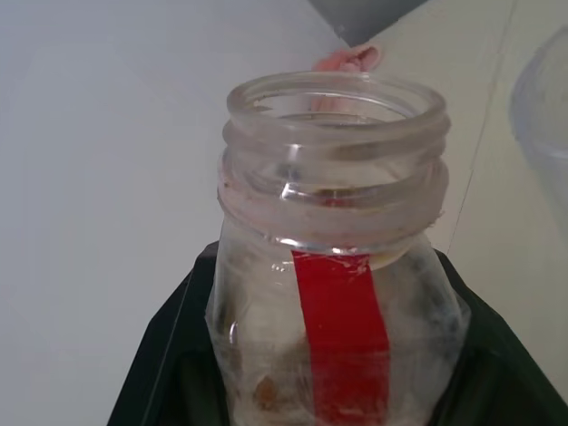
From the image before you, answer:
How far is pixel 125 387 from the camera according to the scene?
5.8 centimetres

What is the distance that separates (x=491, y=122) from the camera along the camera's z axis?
1.064 ft

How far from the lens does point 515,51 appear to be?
359mm

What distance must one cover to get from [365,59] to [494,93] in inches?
13.62

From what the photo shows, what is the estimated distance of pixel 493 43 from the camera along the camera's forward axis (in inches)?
15.48

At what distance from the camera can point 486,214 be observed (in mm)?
282

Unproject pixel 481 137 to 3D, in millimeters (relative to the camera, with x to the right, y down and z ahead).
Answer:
(177, -68, 322)

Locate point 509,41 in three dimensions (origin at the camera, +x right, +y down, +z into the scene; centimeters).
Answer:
(23.6, -18.1, 37.5)

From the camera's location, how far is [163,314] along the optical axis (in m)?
0.069

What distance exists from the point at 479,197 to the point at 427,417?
268 millimetres

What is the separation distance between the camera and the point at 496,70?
14.26 inches

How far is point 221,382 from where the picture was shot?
61 millimetres

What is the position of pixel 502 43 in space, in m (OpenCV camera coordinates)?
(0.233, -0.181, 0.382)

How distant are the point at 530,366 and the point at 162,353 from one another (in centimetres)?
6.4

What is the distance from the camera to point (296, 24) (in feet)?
2.510
